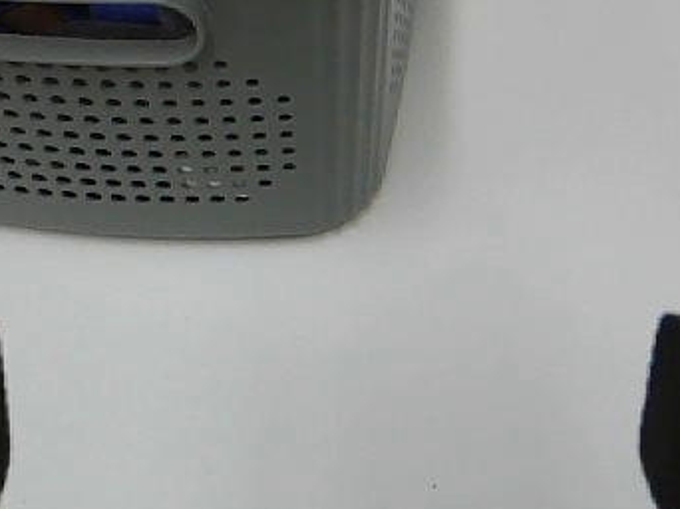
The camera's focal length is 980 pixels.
**Question:** Estimate the distance from the camera to the grey perforated basket at (130, 124).
**Answer:** 0.36 m.

**Question:** Tell me the distance from the camera to the surface at (50, 160).
**Answer:** 0.39 m.

**Question:** depth of the surface at (164, 253)
**Answer:** 0.44 m.

**Question:** Camera distance of the surface at (301, 189)?
**Answer:** 0.40 m.

**Question:** How far into the scene is the surface at (303, 148), counting from the camera?
**Answer:** 0.38 m.

**Question:** How far away from the viewer does the surface at (589, 488) sit?
**Answer:** 0.38 m.

